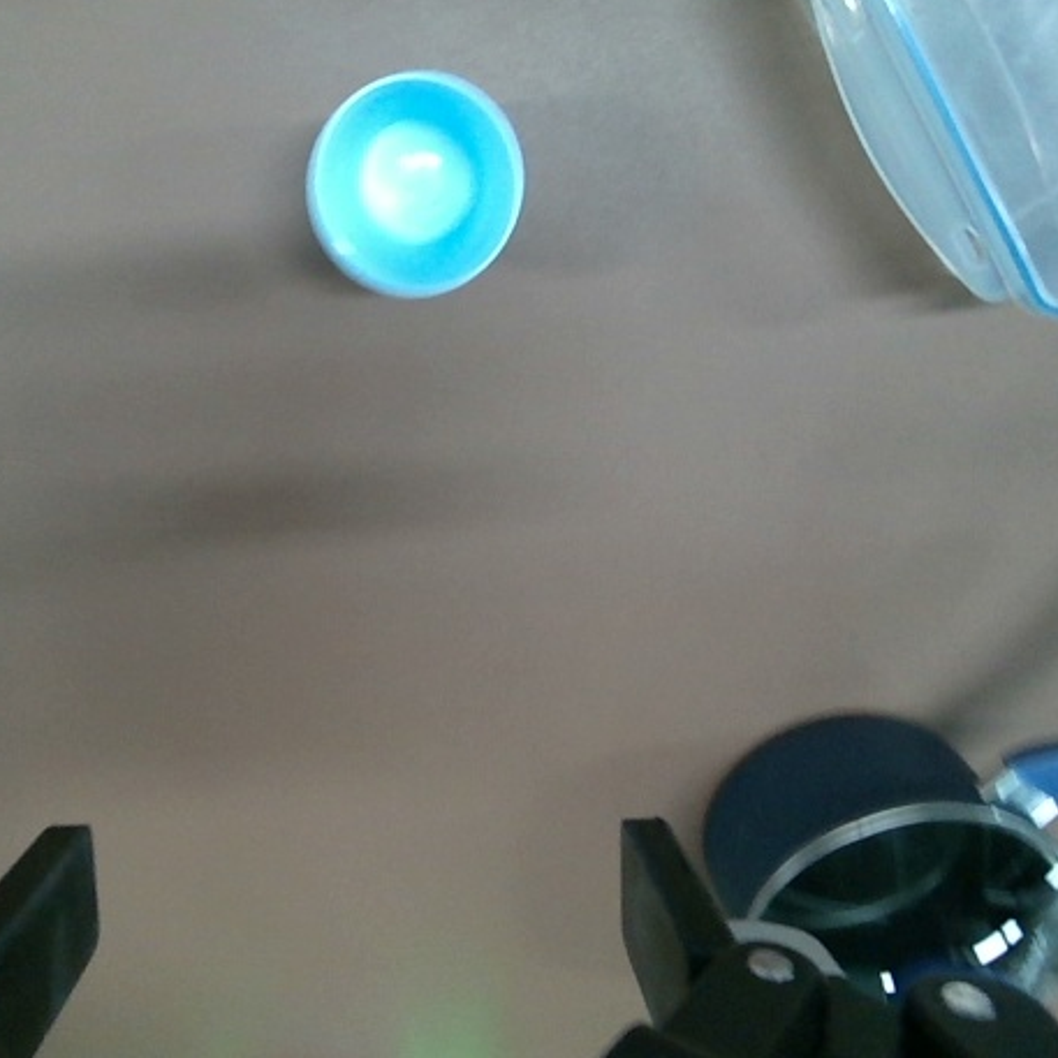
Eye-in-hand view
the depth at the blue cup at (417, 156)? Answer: It's about 38.6 cm away.
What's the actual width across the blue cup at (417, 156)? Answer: I'd put it at 8.4 cm.
